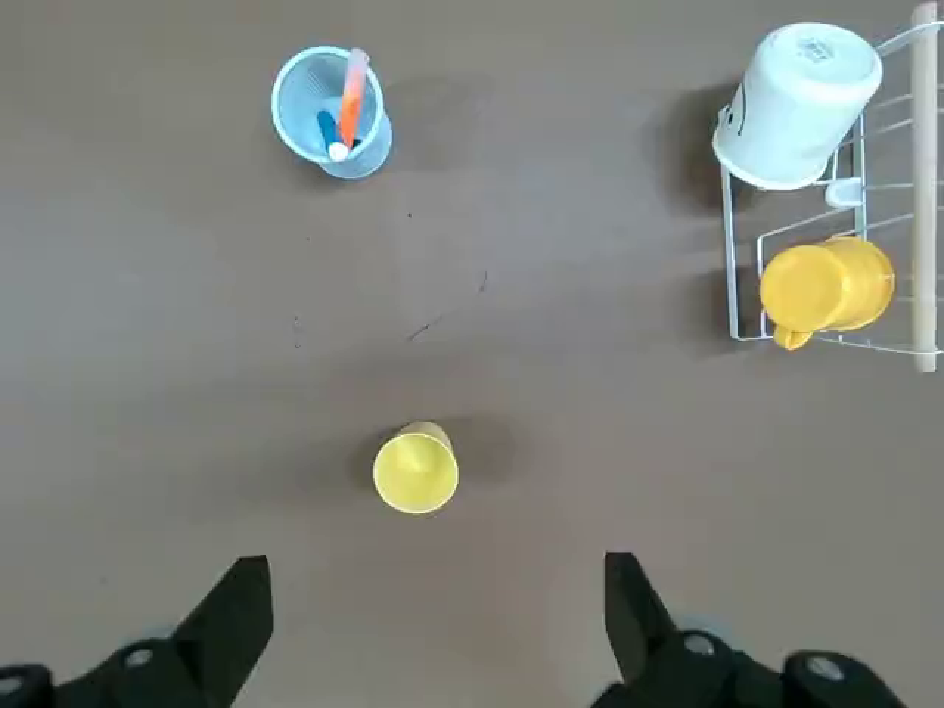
Q1. pointing at the yellow IKEA cup located at x=834, y=283: required horizontal and vertical move
(Unit: cm) Digits only. Use signs: + is left and up.
A1. (-26.7, 7.7)

Q2. How far away from the viewer does the yellow IKEA cup located at x=834, y=283 sit (cm)? Digits only.
A2. 40.9

